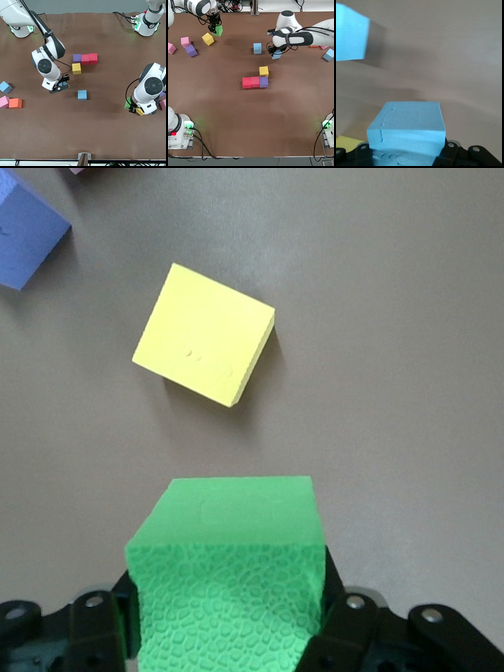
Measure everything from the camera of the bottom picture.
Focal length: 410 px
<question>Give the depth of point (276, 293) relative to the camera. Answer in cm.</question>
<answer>28.3 cm.</answer>
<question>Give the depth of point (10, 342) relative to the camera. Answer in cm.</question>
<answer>29.7 cm.</answer>
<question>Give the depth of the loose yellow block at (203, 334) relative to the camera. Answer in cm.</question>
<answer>22.9 cm.</answer>
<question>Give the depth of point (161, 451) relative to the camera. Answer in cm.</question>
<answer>29.8 cm.</answer>
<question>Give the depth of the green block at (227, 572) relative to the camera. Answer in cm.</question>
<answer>11.6 cm.</answer>
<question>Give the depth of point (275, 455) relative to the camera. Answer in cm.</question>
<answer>29.4 cm.</answer>
